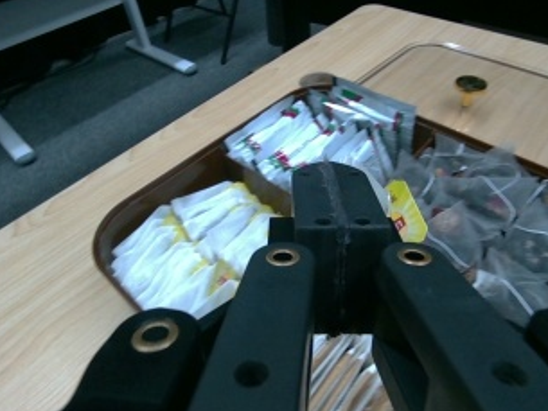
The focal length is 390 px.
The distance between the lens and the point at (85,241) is 0.345 metres.
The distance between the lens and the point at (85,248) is 0.340 metres.
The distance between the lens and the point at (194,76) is 1.935 metres.
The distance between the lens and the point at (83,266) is 0.326 metres.
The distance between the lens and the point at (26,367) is 0.273 metres.
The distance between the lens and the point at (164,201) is 0.304 metres.
